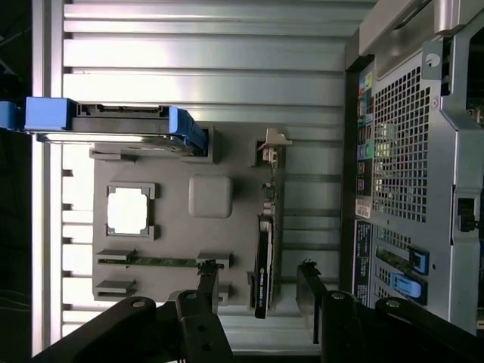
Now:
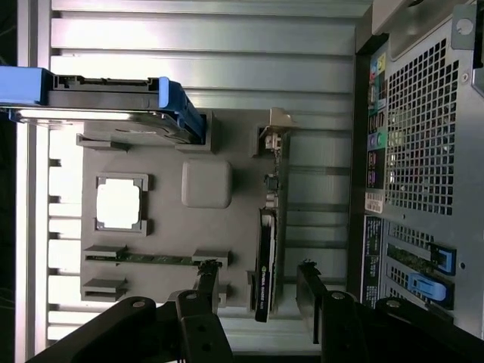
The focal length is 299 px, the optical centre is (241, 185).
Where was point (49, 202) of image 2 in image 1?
[62, 209]
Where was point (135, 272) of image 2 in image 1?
[144, 274]
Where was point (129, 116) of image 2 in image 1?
[143, 138]
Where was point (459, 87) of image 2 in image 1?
[430, 111]
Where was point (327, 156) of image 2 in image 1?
[320, 165]
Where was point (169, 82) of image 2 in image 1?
[178, 110]
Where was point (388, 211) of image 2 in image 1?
[375, 216]
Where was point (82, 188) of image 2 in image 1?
[94, 196]
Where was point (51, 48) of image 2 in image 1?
[63, 67]
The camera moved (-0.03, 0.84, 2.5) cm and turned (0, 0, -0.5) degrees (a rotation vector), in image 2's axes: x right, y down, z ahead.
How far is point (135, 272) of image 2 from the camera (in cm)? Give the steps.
In image 1: (144, 274)
Lens distortion: small
Without the rotation = (144, 274) rotated by (0, 0, 0.5) degrees = (143, 273)
Shift in x = 143 − 135 = 8 px, too small to triangulate
Estimated depth ≈ 31.6 cm
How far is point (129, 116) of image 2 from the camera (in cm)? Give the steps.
In image 1: (143, 138)
Lens distortion: small
Without the rotation = (143, 138) rotated by (0, 0, 0.5) degrees = (143, 137)
Shift in y = 137 − 116 = 21 px
Pixels from centre = 137 − 185 = -48 px
Depth = (focal length × move down − pixels from centre × move ahead) / shift = (299 × 0.84 − (-48) × 2.5) / 21 = (251.16 − (-120)) / 21 = 371.16 / 21 = 17.7 cm
